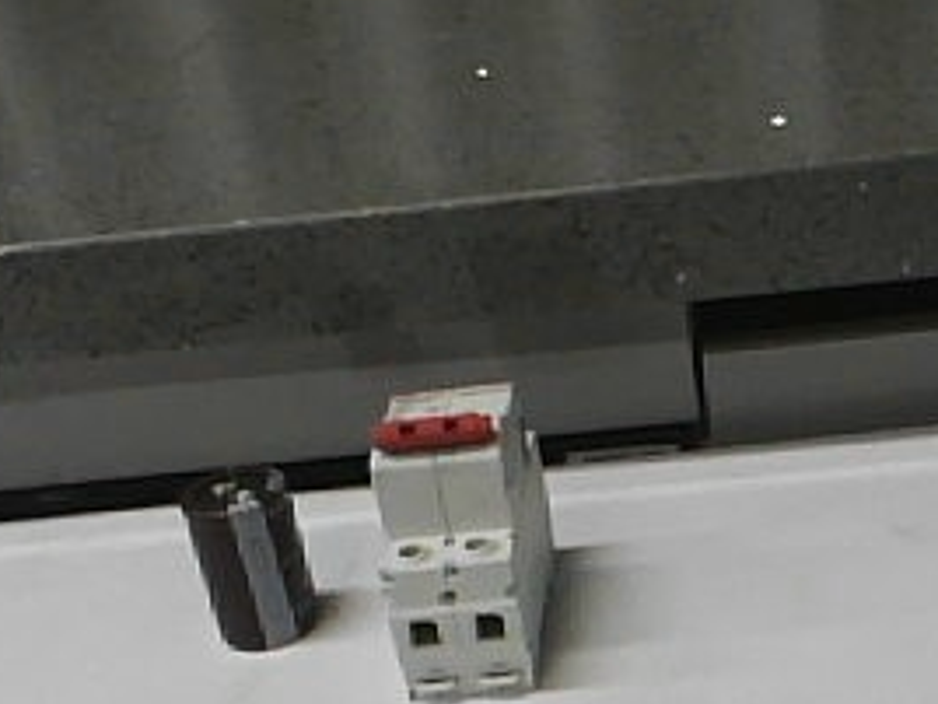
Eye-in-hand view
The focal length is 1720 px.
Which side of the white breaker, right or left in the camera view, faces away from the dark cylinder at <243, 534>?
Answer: Right.
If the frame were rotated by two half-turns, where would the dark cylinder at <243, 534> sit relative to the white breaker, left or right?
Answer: Left.
